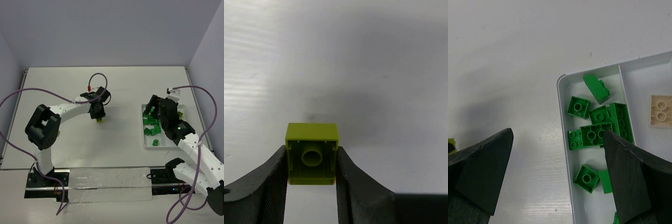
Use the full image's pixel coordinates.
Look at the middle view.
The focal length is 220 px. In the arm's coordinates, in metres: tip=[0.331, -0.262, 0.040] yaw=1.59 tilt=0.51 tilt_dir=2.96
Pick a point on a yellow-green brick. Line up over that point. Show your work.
Yellow-green brick: pixel (312, 137)
Where the gripper would land: (312, 149)
Error right in the image ≈ -0.001 m
Error up in the image ≈ 0.016 m
Image right, in the arm's axes = (cos(yaw), sin(yaw)) = (cos(1.59), sin(1.59)) = (-0.019, 1.000)
Image up, in the arm's axes = (-sin(yaw), cos(yaw)) = (-1.000, -0.019)
Move = error right · image right + error up · image up = -0.001 · (-0.019, 1.000) + 0.016 · (-1.000, -0.019) = (-0.016, -0.001) m
Target = tip + move = (0.331, -0.262) + (-0.016, -0.001) = (0.315, -0.263) m
Distance to move = √((-0.016)² + (-0.001)²) = 0.016 m
Already lined up (within 0.02 m)? 0.016 < 0.02, so yes
